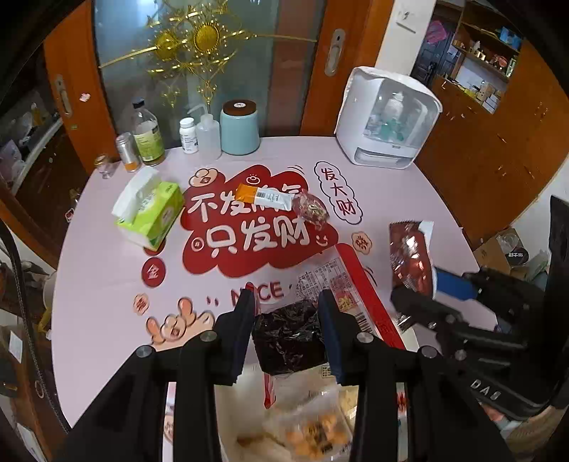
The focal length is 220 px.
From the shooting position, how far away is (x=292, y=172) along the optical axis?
55.6 cm

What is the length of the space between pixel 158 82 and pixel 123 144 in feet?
0.644

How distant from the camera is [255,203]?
0.479 m

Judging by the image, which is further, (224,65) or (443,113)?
(443,113)

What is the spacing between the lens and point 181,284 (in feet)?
1.202

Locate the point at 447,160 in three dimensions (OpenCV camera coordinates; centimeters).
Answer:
(155.3, -75.6, 152.0)

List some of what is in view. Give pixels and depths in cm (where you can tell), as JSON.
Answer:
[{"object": "teal jar", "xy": [240, 128], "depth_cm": 49.6}, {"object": "green tissue pack", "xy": [149, 213], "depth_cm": 35.7}, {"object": "white appliance", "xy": [387, 117], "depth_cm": 48.6}, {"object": "table", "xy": [106, 284], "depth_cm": 33.5}, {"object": "orange-and-white bar", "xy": [265, 195], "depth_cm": 47.3}, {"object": "clear packet", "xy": [320, 429]}]

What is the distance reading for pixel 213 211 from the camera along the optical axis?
0.459 meters

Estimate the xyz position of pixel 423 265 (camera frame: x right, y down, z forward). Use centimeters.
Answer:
(10.2, 1.8, 13.5)

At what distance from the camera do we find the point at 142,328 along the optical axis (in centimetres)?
31.0

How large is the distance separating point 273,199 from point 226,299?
0.235 m

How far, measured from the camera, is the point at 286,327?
118 mm

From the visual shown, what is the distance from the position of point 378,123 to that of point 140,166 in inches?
26.76

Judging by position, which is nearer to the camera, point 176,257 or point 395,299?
point 395,299

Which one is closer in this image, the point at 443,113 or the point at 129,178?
the point at 129,178

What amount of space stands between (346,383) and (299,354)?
0.048 meters

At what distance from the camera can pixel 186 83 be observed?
1.458 ft

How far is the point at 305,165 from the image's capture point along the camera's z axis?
578 mm
